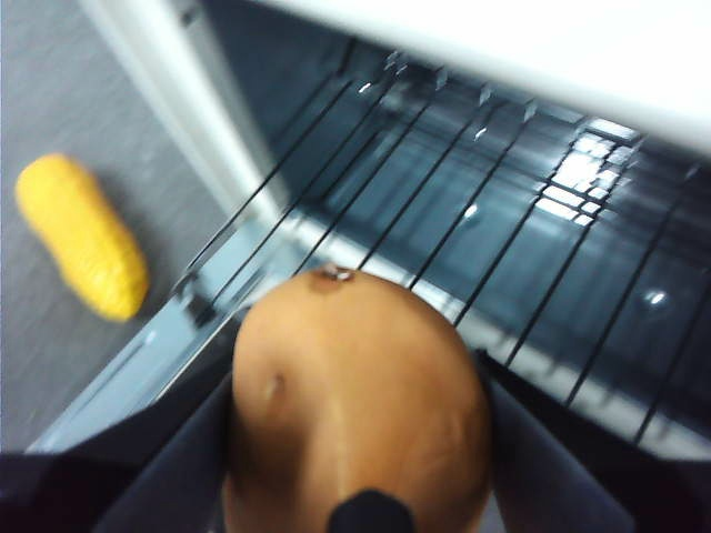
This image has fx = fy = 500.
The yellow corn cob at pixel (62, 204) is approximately 4.2 centimeters in width.
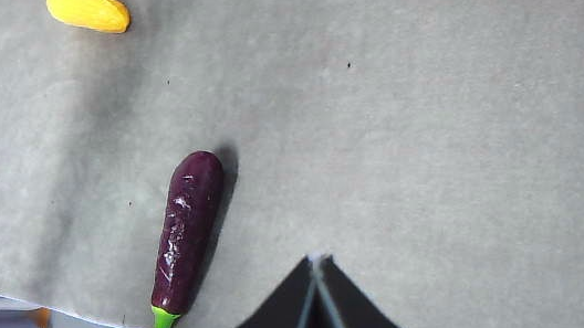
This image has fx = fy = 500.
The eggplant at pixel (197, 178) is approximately 3.9 centimeters in width.
